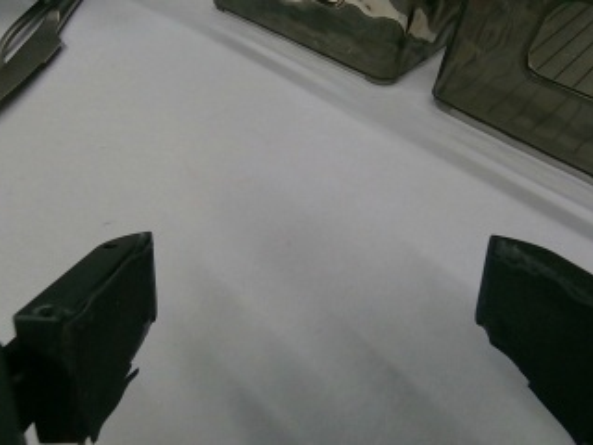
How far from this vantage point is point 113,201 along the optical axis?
164 millimetres

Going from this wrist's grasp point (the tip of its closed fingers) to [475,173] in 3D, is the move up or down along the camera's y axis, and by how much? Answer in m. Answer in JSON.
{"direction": "up", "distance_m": 0.028}

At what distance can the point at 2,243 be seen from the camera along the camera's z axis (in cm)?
14.9

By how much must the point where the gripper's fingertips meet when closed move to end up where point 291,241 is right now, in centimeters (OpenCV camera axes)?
(-0.5, 0.1, 3.9)

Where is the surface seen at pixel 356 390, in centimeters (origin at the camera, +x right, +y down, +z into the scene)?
(1.7, 4.9, 11.8)

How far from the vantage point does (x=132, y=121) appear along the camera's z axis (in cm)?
19.6

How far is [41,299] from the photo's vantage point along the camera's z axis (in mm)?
61

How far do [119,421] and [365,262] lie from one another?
93 millimetres

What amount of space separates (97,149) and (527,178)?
19.2cm

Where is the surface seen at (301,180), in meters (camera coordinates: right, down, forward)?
(0.002, -0.018, 0.172)

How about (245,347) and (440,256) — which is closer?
(245,347)

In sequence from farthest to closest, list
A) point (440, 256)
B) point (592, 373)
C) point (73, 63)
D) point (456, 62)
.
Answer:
point (73, 63) > point (456, 62) > point (440, 256) > point (592, 373)

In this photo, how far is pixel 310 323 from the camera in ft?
0.43

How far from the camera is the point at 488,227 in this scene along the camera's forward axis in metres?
0.16

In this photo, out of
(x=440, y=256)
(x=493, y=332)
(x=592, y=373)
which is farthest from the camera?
(x=440, y=256)

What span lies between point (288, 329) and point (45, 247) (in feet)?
0.32

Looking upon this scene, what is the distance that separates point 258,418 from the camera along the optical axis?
11.3cm

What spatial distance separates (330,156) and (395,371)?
96mm

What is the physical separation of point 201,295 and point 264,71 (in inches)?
5.59

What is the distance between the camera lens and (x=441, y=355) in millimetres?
126

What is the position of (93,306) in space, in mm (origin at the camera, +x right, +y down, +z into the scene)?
(-32, 13, 62)

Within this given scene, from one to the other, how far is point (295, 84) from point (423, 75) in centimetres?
7.0

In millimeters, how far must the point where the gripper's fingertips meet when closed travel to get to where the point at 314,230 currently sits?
43

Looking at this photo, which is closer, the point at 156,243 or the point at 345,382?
the point at 345,382

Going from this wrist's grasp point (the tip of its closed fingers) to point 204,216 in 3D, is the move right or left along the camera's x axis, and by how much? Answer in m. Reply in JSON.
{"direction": "left", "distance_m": 0.040}

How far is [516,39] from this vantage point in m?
0.17

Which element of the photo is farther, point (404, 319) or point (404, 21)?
point (404, 21)
